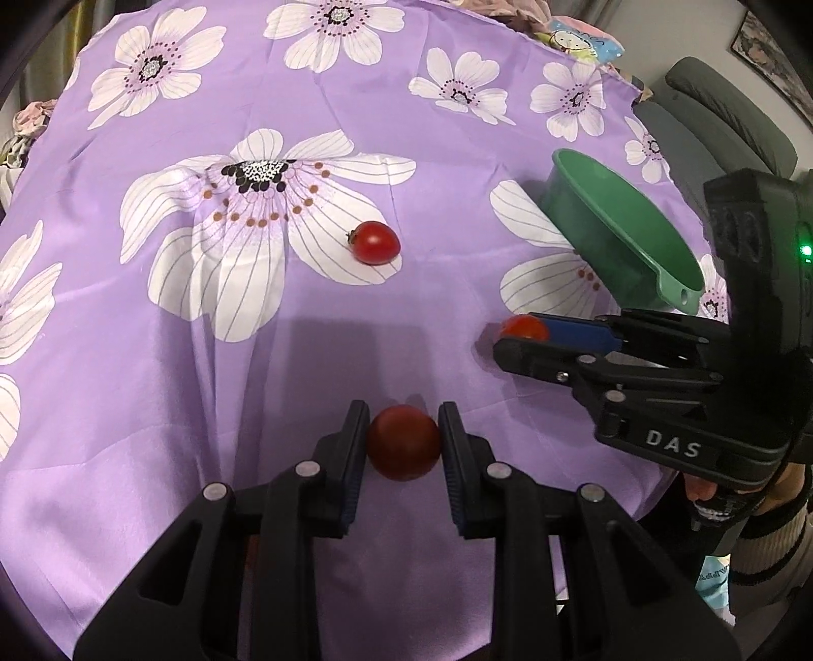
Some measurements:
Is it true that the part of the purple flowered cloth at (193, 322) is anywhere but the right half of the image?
yes
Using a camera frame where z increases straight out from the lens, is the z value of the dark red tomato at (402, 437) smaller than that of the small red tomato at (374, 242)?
yes
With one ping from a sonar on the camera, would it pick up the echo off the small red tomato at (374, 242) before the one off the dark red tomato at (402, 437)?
no
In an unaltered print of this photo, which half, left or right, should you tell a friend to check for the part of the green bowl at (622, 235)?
right
